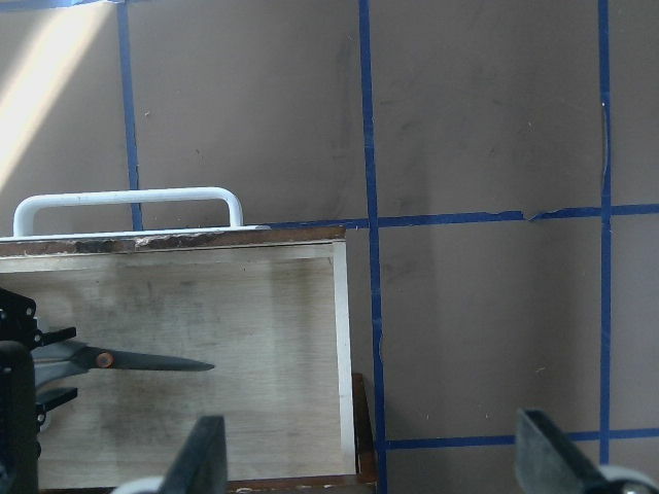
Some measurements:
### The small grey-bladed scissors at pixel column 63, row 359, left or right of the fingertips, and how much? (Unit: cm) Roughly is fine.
22 centimetres left

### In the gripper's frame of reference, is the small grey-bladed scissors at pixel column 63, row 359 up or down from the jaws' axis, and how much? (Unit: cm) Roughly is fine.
5 centimetres down

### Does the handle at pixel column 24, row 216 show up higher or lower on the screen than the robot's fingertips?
higher

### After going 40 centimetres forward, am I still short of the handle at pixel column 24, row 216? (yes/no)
no

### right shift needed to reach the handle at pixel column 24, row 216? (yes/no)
no

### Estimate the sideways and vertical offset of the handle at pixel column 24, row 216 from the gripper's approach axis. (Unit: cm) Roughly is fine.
24 centimetres left and 6 centimetres up

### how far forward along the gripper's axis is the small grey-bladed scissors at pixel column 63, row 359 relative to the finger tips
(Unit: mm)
about 199 millimetres

